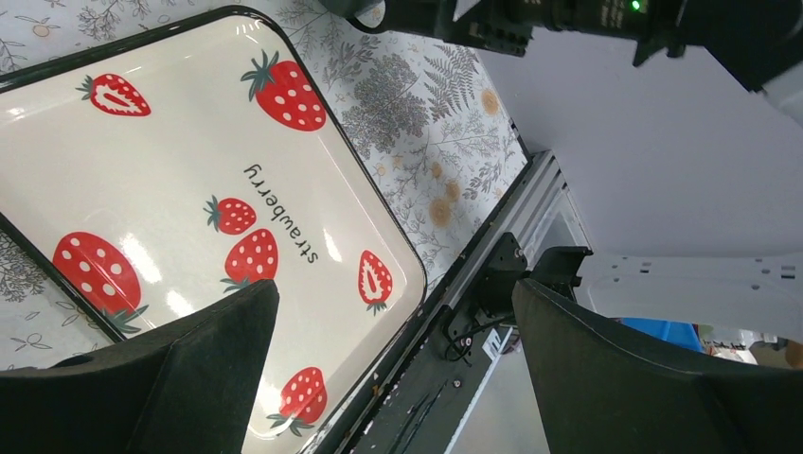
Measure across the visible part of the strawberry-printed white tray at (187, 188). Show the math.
Real size ≈ 36.1 cm
Edge pixels: (73, 57), (375, 359)
Size in pixels = √((375 − 73)² + (359 − 57)²) = 427 px
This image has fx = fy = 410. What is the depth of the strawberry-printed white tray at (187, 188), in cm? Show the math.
Distance = focal length × real size ÷ size in pixels = 410 × 36.1 ÷ 427 = 34.7 cm
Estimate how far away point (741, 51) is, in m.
0.229
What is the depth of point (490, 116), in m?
0.623
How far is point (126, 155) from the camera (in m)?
0.304
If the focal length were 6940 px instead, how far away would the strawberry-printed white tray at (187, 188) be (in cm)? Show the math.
Distance = focal length × real size ÷ size in pixels = 6940 × 36.1 ÷ 427 = 586.7 cm
